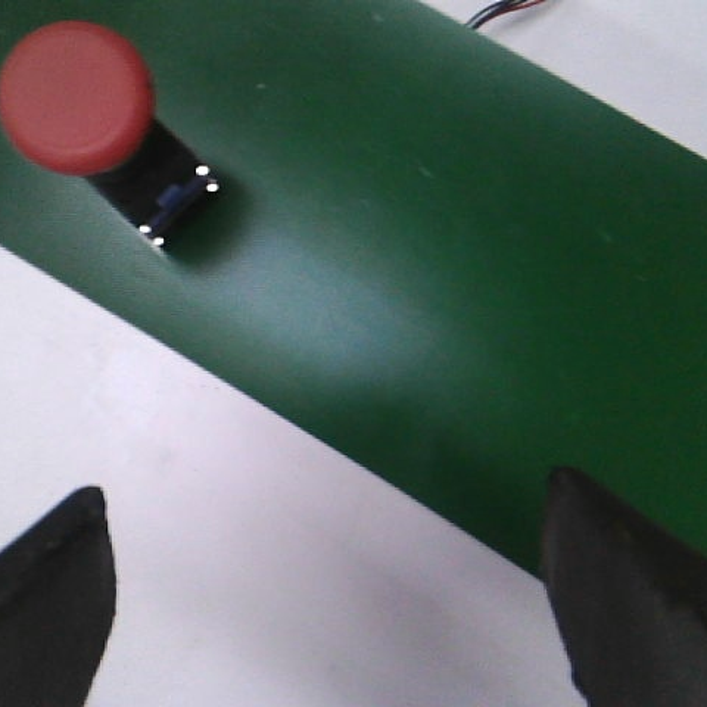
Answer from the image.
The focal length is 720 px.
Across, is the red button @ (x=74, y=84) bigger than 2 inches? (yes/no) Answer: no
Find the distance between the red button @ (x=74, y=84) and the matte green conveyor belt @ (x=473, y=276). Reply in plain English. Answer: distance from the red button @ (x=74, y=84) to the matte green conveyor belt @ (x=473, y=276) is roughly 5.6 inches
Can you tell how far the matte green conveyor belt @ (x=473, y=276) is from the camera? Reply in plain English. Answer: From the lens, the matte green conveyor belt @ (x=473, y=276) is about 9.6 inches away.
